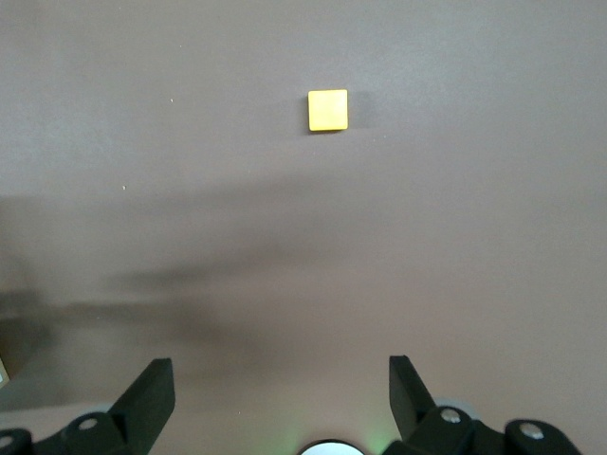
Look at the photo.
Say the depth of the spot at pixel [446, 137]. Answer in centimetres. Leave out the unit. 52.7
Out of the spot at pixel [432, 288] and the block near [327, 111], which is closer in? block near [327, 111]
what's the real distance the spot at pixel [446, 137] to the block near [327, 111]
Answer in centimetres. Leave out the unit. 17.9
